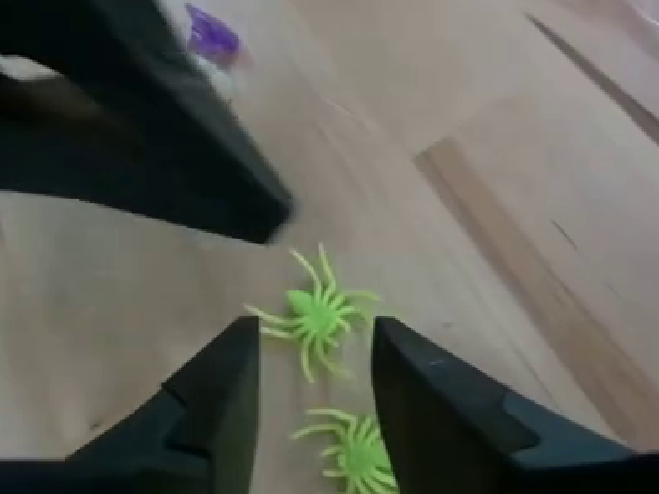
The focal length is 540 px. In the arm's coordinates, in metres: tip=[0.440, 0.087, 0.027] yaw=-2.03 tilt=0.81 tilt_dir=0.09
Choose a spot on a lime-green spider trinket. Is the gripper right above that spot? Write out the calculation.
Lime-green spider trinket: at (363, 463)
Going straight down, the gripper lands at: (371, 363)
Offset right in the picture ~ -0.002 m
Offset up in the picture ~ -0.022 m
Picture right, in the arm's axes = (cos(yaw), sin(yaw)) = (cos(-2.03), sin(-2.03)) = (-0.443, -0.896)
Picture up, in the arm's axes = (-sin(yaw), cos(yaw)) = (0.896, -0.443)
Move = offset right * picture right + offset up * picture up = -0.002 * (-0.443, -0.896) + (-0.022) * (0.896, -0.443) = (-0.019, 0.012) m
Goal = tip + move = (0.440, 0.087) + (-0.019, 0.012) = (0.421, 0.099) m
Distance to move = sqrt((-0.019)**2 + 0.012**2) = 0.022 m
Lined up (within 0.02 m)? 0.022 >= 0.02, so no
